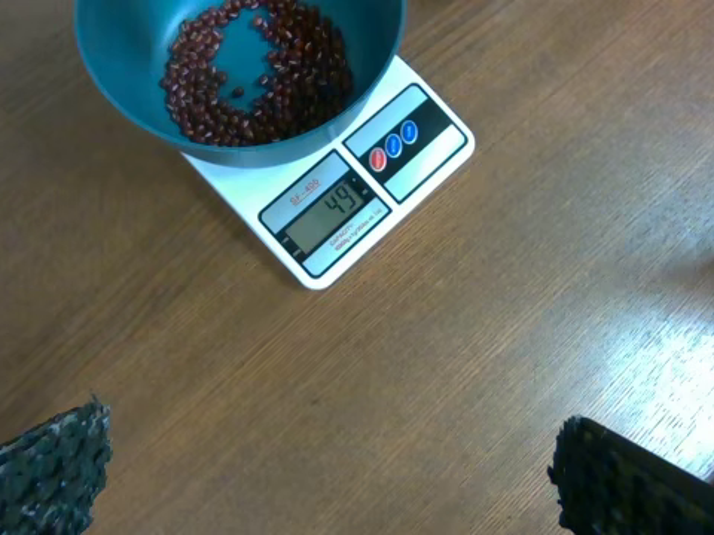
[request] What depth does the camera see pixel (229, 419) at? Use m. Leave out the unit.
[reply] 0.296
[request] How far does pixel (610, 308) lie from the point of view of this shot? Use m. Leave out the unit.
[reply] 0.325
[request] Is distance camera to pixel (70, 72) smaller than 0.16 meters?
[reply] nope
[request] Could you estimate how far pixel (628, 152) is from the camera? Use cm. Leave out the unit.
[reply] 35.1
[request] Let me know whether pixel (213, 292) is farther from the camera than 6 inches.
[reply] yep
